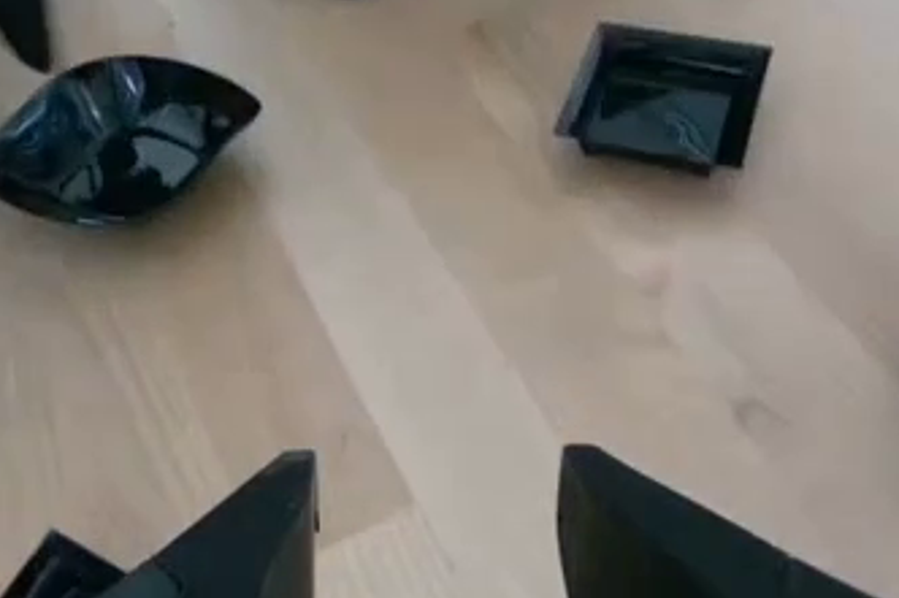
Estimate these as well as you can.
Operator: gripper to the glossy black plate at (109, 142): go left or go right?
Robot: left
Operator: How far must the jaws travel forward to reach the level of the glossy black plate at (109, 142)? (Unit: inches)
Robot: 9.0
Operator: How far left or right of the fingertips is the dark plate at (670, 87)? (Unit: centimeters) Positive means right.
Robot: 10.6
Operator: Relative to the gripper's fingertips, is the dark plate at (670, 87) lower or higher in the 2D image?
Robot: Higher
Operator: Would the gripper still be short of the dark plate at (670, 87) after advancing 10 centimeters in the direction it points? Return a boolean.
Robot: True
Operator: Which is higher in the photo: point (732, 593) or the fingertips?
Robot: The fingertips
